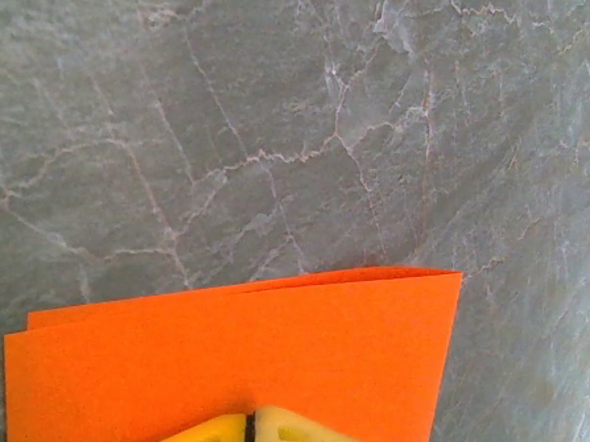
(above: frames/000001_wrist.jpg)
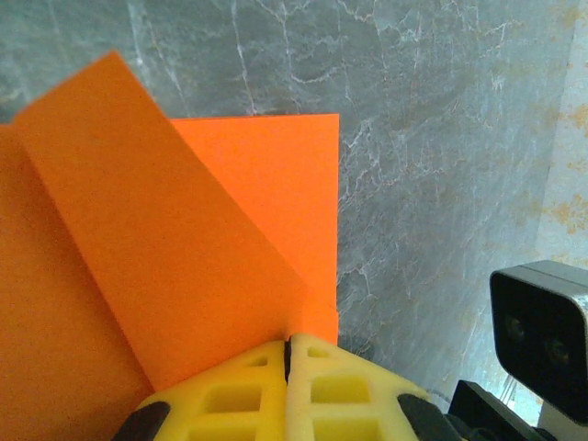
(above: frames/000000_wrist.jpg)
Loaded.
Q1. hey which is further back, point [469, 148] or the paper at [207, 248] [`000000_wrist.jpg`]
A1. point [469, 148]

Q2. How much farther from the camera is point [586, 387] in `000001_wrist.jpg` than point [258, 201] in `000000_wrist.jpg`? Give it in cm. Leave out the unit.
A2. 19.5

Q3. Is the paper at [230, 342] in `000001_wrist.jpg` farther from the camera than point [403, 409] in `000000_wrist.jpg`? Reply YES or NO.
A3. YES

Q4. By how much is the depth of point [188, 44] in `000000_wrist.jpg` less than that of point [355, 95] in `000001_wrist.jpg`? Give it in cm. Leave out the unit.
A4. 3.9

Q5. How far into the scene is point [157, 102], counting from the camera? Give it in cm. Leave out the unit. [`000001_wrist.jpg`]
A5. 7.1

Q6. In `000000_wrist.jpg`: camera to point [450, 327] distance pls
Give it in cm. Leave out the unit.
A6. 22.7

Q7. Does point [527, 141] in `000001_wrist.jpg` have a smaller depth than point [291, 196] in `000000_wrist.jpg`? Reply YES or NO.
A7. NO

